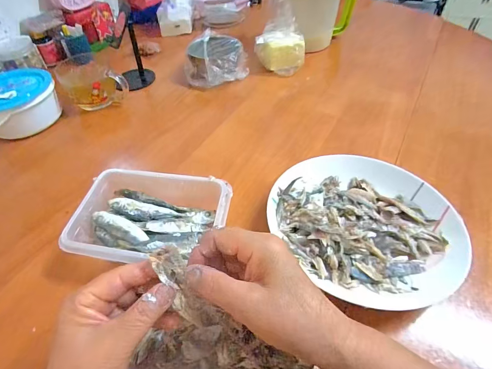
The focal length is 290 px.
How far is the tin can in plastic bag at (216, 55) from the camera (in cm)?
64.6
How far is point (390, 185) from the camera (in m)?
0.33
